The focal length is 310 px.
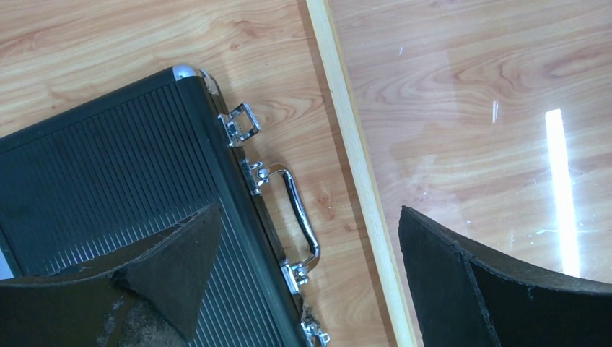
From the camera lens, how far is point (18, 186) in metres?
0.242

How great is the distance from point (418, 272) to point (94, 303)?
10.5 cm

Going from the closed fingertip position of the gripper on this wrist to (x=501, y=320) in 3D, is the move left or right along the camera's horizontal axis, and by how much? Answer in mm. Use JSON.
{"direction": "right", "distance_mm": 45}

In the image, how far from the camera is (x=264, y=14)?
288 millimetres

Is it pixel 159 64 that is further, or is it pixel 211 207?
pixel 159 64

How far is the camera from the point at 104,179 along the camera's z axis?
0.239 meters

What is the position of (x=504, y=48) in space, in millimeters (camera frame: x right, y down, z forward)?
(177, -118, 284)

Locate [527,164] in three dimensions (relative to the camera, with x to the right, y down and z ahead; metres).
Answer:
(0.205, -0.011, 0.293)

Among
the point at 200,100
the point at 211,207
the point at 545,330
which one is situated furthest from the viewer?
the point at 200,100

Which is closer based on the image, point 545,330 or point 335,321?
point 545,330

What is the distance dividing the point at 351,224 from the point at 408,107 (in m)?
0.123

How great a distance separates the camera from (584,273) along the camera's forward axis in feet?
0.984

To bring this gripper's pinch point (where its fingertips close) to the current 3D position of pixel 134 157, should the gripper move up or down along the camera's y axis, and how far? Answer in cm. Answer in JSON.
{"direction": "up", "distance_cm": 3.2}

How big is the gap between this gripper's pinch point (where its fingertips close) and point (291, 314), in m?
0.141

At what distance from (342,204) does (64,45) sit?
12.09 inches

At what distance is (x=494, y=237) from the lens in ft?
0.985

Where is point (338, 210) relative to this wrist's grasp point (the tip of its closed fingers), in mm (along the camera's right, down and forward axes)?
(28, 15, 153)

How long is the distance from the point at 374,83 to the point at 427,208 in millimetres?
129

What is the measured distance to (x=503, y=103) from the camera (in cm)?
28.9

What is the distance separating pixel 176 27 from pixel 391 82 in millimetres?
209

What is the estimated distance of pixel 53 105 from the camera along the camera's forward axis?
0.986 ft

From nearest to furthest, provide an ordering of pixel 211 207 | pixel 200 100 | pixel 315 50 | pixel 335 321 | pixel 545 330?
1. pixel 545 330
2. pixel 211 207
3. pixel 200 100
4. pixel 315 50
5. pixel 335 321

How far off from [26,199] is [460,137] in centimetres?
37.3

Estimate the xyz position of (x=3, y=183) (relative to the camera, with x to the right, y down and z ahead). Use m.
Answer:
(-0.242, 0.005, 0.242)

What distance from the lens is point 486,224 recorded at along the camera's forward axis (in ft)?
0.982

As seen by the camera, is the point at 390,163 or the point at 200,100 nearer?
the point at 200,100

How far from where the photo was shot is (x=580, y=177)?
0.292 meters
